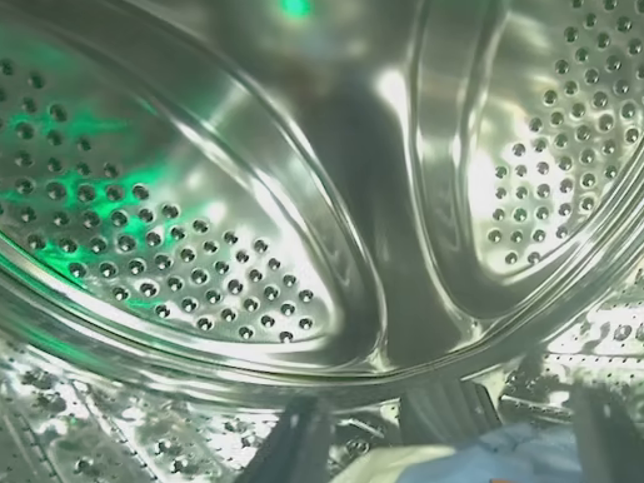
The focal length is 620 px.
Operator: Need to know the nearer one: the surface at (365, 352) or the surface at (635, 59).
Robot: The surface at (635, 59)
Operator: Measure how far the surface at (365, 352) and the surface at (4, 250) are from each other. Measure in centimeters.
Robot: 23.6 cm
Operator: How far are the surface at (584, 287) and the surface at (635, 59) from each other? Measure in centimeters.
Robot: 15.4 cm
Operator: Is it more than 100 cm from the camera to the surface at (584, 287)? (yes/no)
Robot: No
Operator: the surface at (4, 250) vs the surface at (90, 33), which is further away
Robot: The surface at (4, 250)
Operator: how far between the surface at (118, 175) and the surface at (4, 334)
Measure in centimeters.
Robot: 11.4 cm
Operator: How far does the camera sit from the surface at (118, 175)? Measure in centimeters.
Robot: 41.2 cm
